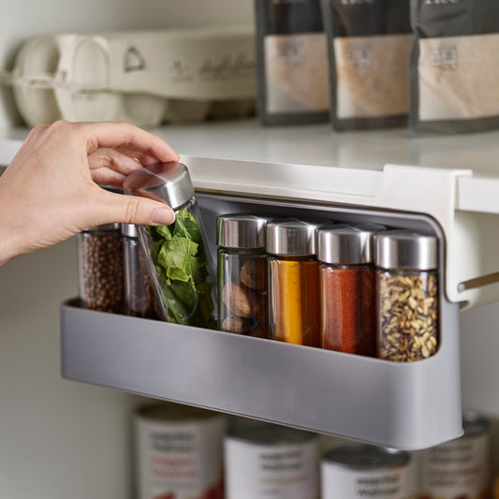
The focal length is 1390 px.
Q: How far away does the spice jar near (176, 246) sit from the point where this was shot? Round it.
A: 94 cm.
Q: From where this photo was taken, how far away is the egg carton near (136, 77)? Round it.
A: 121 cm.
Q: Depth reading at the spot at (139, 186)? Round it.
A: 92 cm.
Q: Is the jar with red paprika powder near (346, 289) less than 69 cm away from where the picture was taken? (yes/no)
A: No.
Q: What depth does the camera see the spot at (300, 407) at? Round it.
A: 90 cm.
